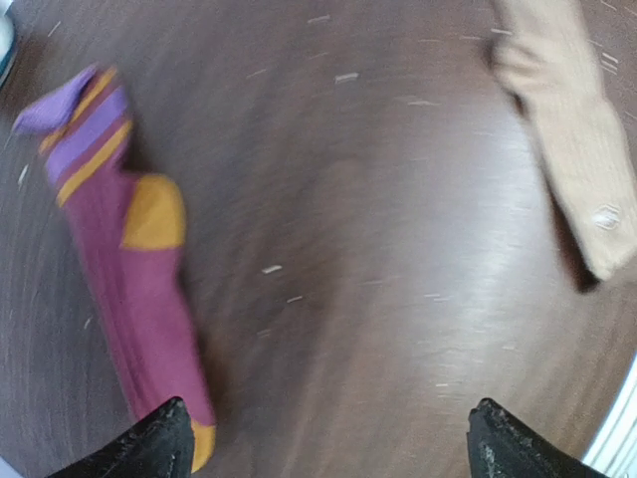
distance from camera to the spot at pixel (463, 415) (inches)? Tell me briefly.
The spot at pixel (463, 415) lies at roughly 7.5 inches from the camera.

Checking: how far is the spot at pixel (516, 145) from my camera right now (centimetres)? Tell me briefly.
Relative to the camera, the spot at pixel (516, 145) sits at a depth of 18.0 centimetres.

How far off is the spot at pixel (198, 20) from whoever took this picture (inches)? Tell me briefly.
The estimated depth of the spot at pixel (198, 20) from the camera is 7.3 inches.

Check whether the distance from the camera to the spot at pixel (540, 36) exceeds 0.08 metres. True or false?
true

